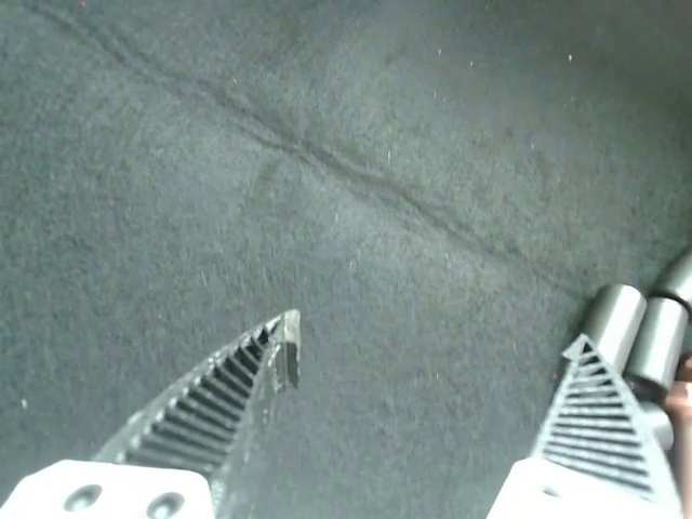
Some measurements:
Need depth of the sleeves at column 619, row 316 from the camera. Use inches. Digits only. 7.4
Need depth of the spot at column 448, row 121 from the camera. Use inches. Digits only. 8.6
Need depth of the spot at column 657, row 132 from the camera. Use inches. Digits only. 9.8
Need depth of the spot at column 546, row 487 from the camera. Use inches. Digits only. 2.8
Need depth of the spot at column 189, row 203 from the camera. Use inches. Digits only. 7.0
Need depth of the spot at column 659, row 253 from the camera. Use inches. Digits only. 8.7
